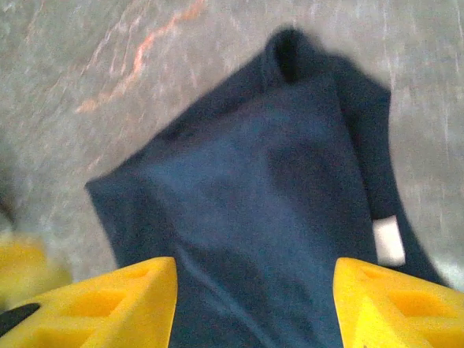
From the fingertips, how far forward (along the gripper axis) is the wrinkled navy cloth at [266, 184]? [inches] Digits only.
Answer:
3.1
